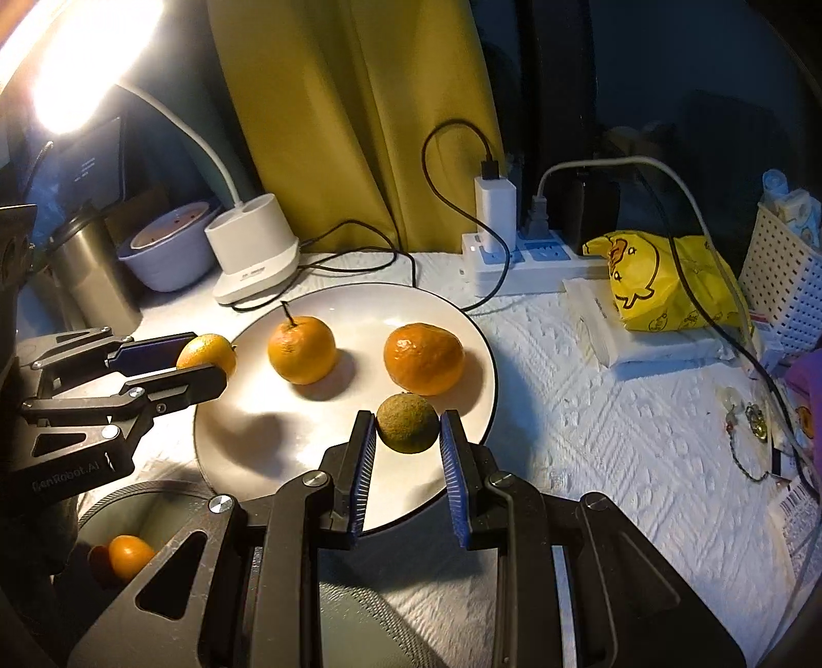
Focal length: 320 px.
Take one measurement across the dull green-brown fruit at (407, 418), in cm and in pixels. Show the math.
Physical span ≈ 2.4 cm
Opposite edges: (405, 393), (410, 454)
Apparent span = √((410 - 405)² + (454 - 393)²) = 61 px
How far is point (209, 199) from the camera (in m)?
0.34
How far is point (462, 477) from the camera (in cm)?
8.0
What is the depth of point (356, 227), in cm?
33.1
